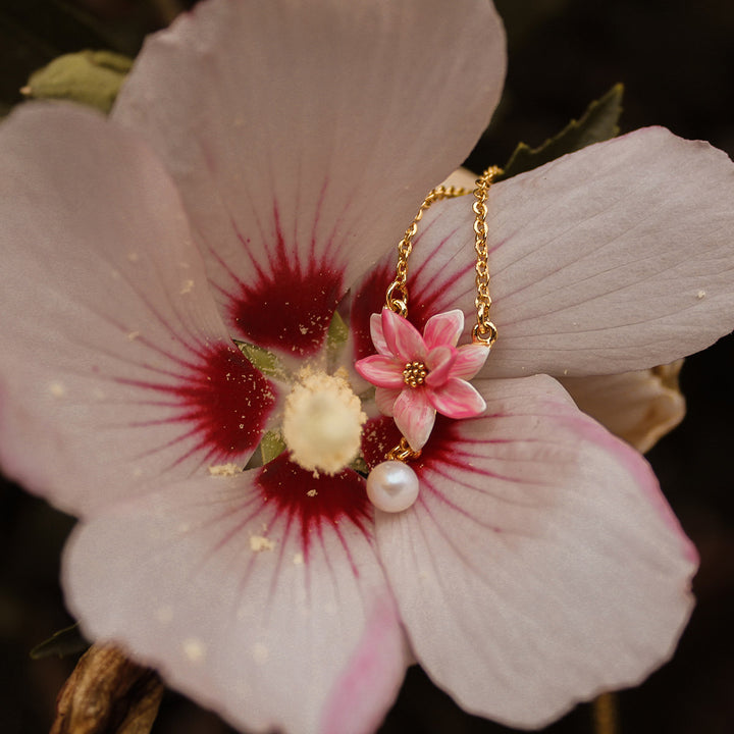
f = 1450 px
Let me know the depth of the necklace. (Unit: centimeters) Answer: roughly 16.4 centimeters
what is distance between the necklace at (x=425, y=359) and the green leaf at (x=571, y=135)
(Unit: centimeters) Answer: roughly 4.2 centimeters
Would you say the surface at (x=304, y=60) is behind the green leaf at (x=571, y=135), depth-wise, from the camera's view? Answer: no
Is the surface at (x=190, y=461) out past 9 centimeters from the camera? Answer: yes
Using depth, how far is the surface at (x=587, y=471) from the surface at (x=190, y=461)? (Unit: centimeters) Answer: roughly 4.3 centimeters
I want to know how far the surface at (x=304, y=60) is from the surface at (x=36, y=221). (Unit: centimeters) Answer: roughly 3.2 centimeters
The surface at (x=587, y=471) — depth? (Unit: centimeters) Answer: roughly 15.1 centimeters
